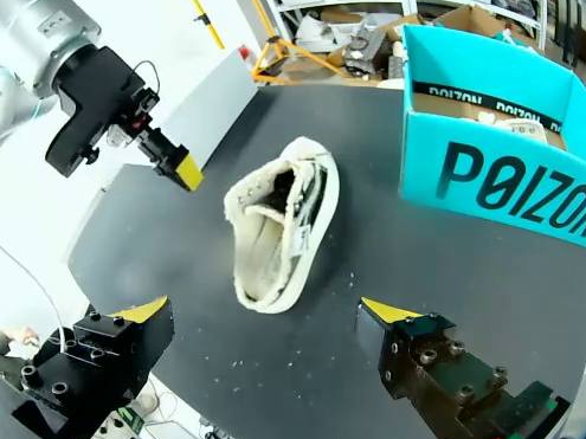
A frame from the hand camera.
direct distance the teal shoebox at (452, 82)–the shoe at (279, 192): 408 millimetres
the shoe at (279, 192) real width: 132 millimetres
